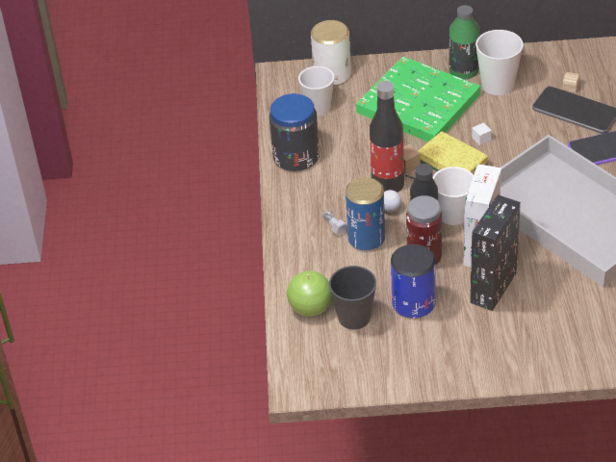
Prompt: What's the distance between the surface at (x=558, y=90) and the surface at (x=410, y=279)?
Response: 0.65 m

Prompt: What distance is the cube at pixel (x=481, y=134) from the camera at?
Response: 2.90 m

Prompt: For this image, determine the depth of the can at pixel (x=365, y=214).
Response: 2.67 m

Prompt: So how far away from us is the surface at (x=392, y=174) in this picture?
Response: 2.80 m

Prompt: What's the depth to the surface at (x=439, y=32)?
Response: 3.30 m

